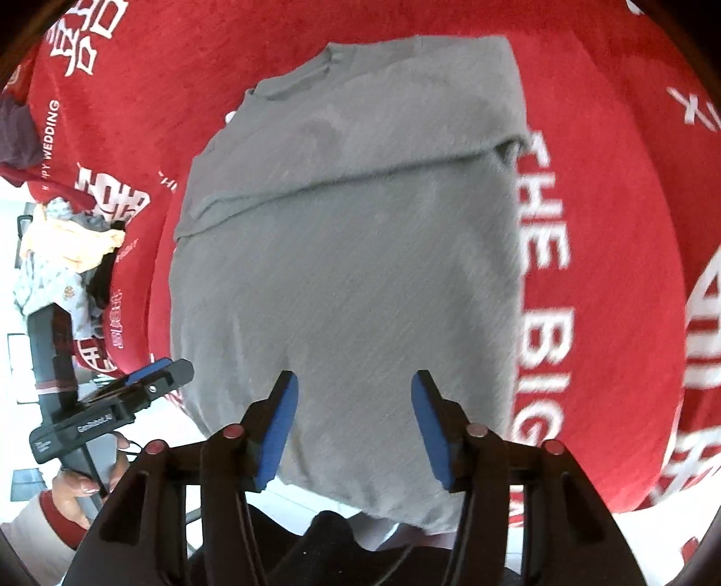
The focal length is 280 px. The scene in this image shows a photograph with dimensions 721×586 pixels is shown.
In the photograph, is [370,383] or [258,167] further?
[258,167]

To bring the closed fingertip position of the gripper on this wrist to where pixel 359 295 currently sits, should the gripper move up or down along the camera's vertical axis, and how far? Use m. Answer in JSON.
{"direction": "up", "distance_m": 0.043}

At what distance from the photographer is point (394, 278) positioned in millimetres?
173

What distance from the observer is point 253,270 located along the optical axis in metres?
0.24

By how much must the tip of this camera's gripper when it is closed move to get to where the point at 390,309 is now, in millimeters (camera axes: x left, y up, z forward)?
(-20, 34, 43)

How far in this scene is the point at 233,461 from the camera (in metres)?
0.06

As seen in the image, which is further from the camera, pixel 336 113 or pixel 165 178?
pixel 165 178

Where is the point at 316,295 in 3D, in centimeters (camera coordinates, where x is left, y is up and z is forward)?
(2.9, 0.8, 20.2)

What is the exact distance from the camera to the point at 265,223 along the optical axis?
0.796 feet

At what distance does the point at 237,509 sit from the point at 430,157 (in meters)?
0.21

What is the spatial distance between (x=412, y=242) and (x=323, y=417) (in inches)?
5.48

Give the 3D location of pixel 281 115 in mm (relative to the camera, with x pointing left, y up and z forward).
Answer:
(90, 230, 271)

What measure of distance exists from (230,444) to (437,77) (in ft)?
0.93

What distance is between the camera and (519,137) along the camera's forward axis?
135 millimetres

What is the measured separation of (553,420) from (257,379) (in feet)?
0.75

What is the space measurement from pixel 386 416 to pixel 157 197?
712 mm

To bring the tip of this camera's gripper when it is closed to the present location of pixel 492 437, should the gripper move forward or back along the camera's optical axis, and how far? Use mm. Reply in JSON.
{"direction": "back", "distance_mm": 59}

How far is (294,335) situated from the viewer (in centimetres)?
20.8

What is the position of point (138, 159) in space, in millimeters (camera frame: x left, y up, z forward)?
(471, 315, 399)

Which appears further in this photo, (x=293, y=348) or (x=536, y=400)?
(x=293, y=348)

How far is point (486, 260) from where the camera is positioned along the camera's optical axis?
0.469 feet

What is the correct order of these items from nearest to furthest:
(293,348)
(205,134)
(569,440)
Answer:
(569,440) < (293,348) < (205,134)

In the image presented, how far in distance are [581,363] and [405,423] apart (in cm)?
11.7

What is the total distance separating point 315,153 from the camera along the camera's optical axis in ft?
0.74

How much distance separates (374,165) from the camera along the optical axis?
19.2 cm

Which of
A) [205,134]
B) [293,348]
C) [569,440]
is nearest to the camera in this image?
[569,440]

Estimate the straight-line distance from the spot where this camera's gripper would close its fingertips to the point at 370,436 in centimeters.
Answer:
7.2
